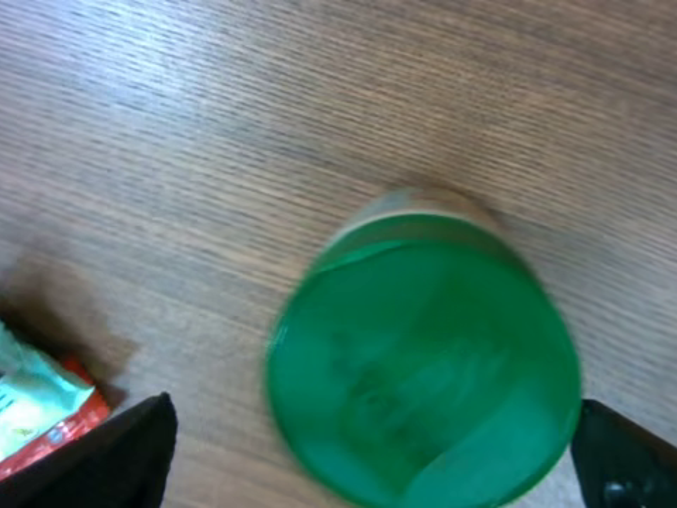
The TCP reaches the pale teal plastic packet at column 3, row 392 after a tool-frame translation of 14.1 centimeters left, 4.9 centimeters down and 6.1 centimeters forward.
